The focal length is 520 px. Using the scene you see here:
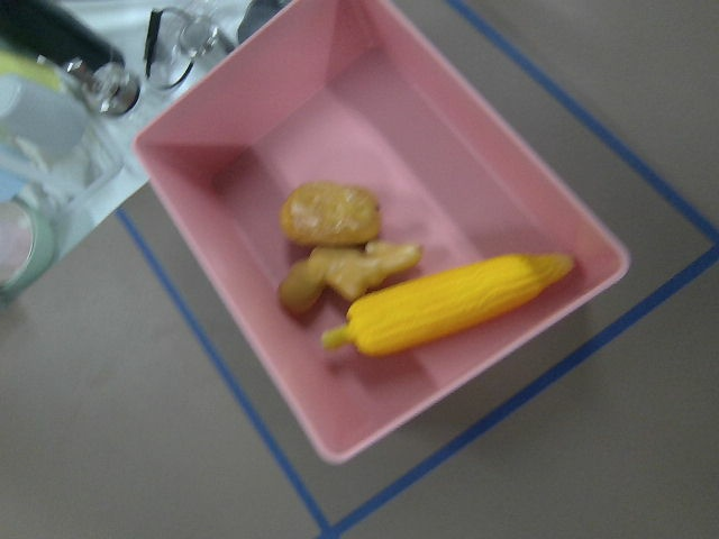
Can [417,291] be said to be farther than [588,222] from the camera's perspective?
Yes

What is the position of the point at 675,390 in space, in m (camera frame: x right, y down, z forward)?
(0.236, 0.088, 0.389)

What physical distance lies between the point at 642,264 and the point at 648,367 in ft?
0.26

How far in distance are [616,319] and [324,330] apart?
24.1cm

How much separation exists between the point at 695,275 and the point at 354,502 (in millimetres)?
327

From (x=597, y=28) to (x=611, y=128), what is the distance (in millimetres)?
93

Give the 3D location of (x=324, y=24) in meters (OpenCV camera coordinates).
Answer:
(-0.031, -0.213, 0.448)

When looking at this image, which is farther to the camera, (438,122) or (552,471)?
(438,122)

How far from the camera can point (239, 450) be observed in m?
0.48

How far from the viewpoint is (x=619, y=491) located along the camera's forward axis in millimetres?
389

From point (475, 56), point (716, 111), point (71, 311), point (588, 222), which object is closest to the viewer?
point (588, 222)

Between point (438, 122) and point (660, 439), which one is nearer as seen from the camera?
point (660, 439)

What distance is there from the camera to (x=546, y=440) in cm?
40.8

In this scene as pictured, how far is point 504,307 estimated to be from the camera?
0.40 m

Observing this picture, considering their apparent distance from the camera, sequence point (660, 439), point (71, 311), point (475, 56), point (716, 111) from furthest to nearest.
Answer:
point (71, 311)
point (475, 56)
point (716, 111)
point (660, 439)

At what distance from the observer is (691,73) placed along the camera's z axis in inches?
16.65

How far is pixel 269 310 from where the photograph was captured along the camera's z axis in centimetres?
45.6

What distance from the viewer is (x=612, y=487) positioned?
0.39 metres

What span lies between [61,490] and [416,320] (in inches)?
15.95

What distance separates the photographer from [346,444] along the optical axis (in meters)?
0.39

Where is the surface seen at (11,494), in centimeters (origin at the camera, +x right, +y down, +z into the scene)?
(-36.1, 23.1, 53.8)

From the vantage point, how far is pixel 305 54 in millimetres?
464

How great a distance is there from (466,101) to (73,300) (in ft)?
1.47
